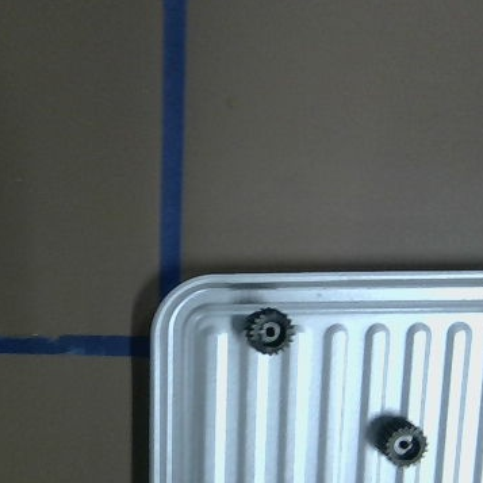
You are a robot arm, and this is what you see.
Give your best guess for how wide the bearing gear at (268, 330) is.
It's about 2.1 centimeters across.
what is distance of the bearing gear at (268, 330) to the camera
29.0 centimeters or so.
